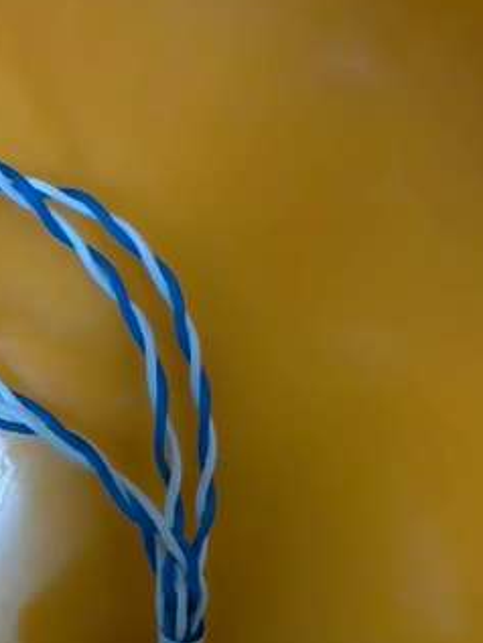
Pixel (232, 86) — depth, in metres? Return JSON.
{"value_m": 0.088}
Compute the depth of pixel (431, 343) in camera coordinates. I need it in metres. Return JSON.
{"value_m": 0.094}
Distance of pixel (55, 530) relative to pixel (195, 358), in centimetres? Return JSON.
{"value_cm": 2.9}
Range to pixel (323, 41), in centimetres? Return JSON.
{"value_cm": 8.6}
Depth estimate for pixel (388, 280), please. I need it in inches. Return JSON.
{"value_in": 3.6}
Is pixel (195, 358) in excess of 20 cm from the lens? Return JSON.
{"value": false}
